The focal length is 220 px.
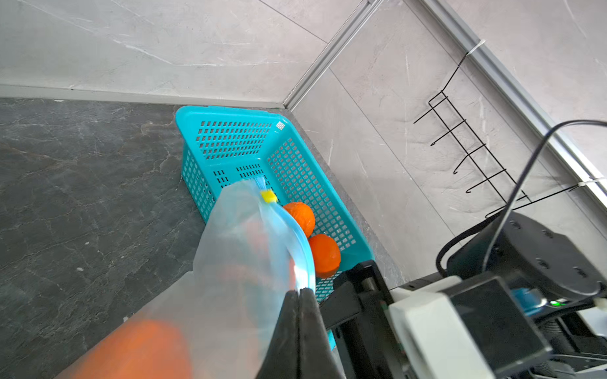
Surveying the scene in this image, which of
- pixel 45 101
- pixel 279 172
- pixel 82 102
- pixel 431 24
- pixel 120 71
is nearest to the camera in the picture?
pixel 45 101

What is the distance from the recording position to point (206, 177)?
26.8cm

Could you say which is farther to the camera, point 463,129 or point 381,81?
point 381,81

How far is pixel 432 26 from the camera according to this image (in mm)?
566

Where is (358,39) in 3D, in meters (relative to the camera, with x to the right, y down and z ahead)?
(0.167, -0.430, 0.660)

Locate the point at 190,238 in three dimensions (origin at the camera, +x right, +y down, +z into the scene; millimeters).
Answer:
(-166, 67, 323)

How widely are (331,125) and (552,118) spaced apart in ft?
1.77

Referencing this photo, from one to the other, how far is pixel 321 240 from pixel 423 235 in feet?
1.51

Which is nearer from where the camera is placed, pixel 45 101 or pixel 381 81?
pixel 45 101

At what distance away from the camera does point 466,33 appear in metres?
0.52

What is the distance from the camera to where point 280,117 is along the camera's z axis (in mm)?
471

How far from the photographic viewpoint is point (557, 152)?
50.3 centimetres

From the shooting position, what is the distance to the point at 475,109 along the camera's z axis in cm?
56.7

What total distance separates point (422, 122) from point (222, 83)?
1.812 ft

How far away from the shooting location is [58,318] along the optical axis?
20.8cm

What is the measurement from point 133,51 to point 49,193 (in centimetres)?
23.5

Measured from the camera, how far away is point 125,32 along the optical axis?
1.024 ft

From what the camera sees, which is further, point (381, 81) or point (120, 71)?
point (381, 81)

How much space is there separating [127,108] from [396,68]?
0.66m

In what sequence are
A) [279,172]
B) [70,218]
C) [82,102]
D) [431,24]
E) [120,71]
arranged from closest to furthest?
[70,218], [82,102], [120,71], [279,172], [431,24]

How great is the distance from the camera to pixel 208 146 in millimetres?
375

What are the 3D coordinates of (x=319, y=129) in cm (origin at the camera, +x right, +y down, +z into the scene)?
(5.6, -20.7, 79.6)

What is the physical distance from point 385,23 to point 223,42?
1.523ft
